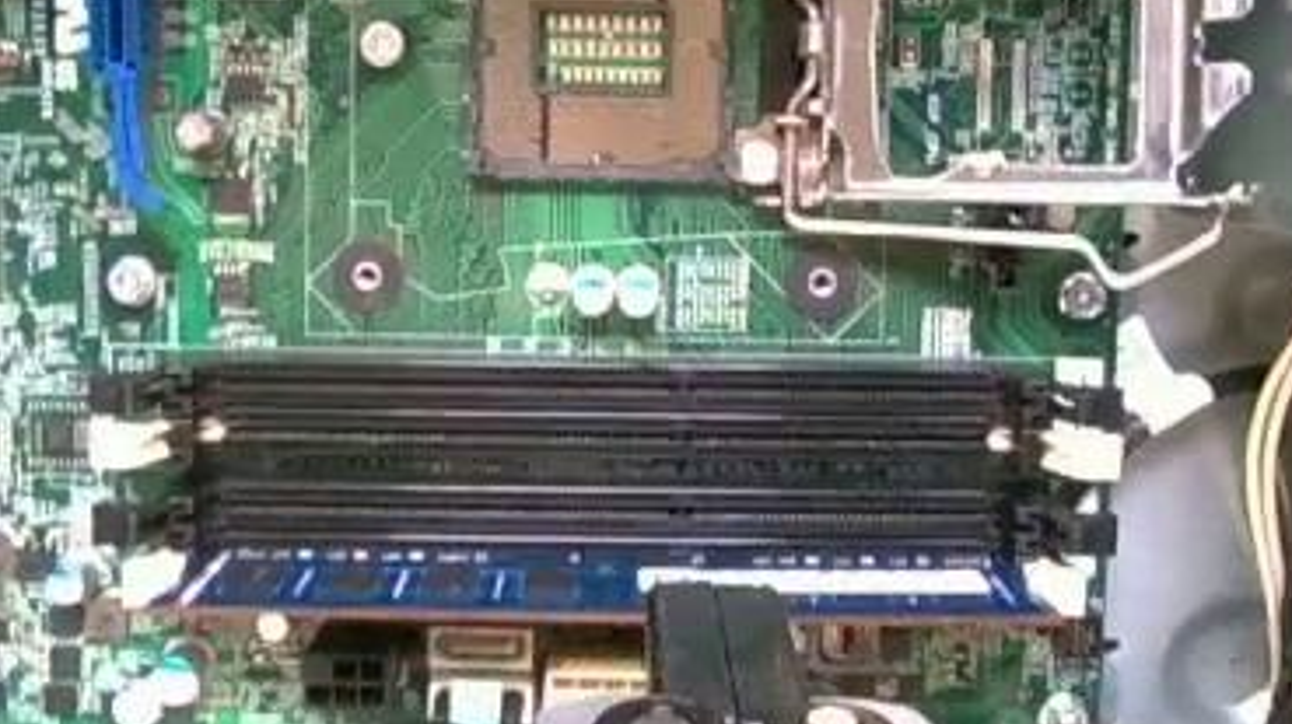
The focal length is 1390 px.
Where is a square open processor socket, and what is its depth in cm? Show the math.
Pixel: (607, 50)
Opposite edges: (477, 54), (726, 54)
Apparent span = 726 - 477 = 249 px
Actual span: about 4.0 cm
Depth = focal length * actual span / apparent span = 1390 * 4.0 / 249 = 22.3 cm
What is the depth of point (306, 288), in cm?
22.9
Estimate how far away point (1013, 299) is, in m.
0.23
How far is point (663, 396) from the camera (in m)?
0.23
